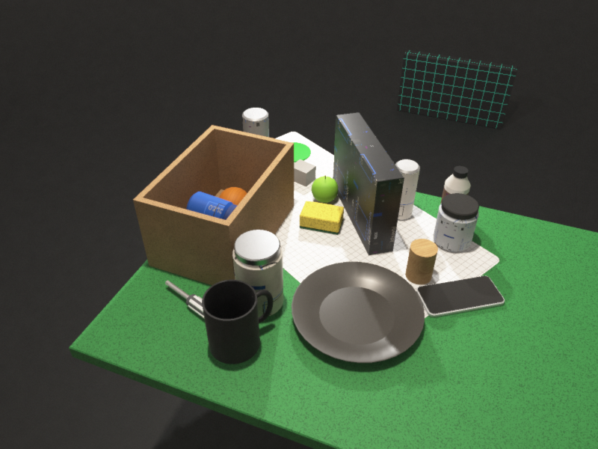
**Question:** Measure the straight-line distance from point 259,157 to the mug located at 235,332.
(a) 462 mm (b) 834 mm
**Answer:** (a) 462 mm

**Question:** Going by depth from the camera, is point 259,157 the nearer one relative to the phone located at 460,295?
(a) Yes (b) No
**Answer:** (b) No

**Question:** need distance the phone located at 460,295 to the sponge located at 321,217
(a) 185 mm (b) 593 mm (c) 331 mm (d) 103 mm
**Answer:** (c) 331 mm

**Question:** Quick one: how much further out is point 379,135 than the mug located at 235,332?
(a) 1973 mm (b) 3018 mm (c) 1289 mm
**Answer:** (a) 1973 mm

